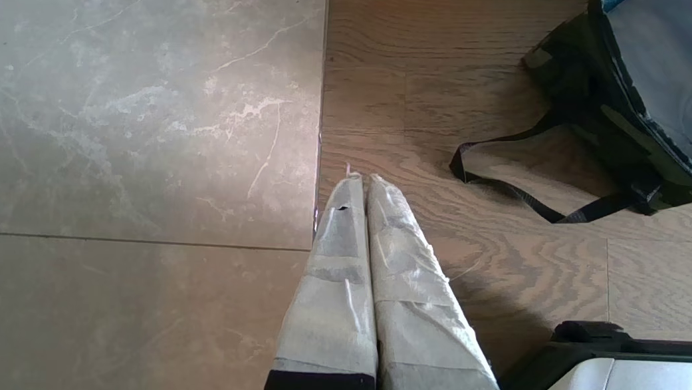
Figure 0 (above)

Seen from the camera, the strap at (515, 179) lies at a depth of 0.67 metres.
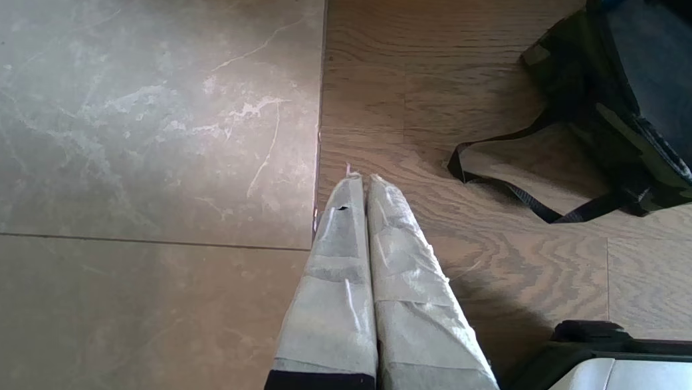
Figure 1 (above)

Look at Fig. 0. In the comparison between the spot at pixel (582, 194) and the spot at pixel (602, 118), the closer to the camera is the spot at pixel (602, 118).
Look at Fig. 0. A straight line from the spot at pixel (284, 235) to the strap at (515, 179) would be 0.36 metres long.
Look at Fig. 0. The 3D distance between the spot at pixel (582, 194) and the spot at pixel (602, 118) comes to 0.13 metres.
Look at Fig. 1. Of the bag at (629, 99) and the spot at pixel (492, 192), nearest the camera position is the bag at (629, 99).
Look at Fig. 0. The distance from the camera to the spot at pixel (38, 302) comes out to 0.62 metres.
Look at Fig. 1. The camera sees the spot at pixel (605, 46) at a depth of 0.52 metres.
